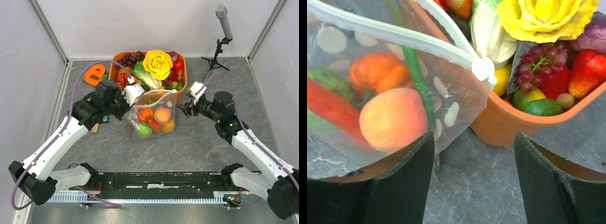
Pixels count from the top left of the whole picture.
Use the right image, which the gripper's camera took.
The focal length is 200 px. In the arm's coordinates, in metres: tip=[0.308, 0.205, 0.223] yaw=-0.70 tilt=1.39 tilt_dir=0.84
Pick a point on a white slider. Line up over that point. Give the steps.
White slider: pixel (482, 68)
Where the gripper would land: (447, 183)
Error right in the image ≈ 0.000 m
Error up in the image ≈ 0.039 m
Image right, in the arm's axes = (cos(yaw), sin(yaw)) = (cos(-0.70), sin(-0.70)) = (0.765, -0.644)
Image up, in the arm's axes = (-sin(yaw), cos(yaw)) = (0.644, 0.765)
Move = error right * image right + error up * image up = 0.000 * (0.765, -0.644) + 0.039 * (0.644, 0.765) = (0.025, 0.030) m
Goal = tip + move = (0.308, 0.205) + (0.025, 0.030) = (0.333, 0.235) m
Distance to move = sqrt(0.025^2 + 0.030^2) = 0.039 m
Lined up already (within 0.02 m)? 0.039 >= 0.02, so no
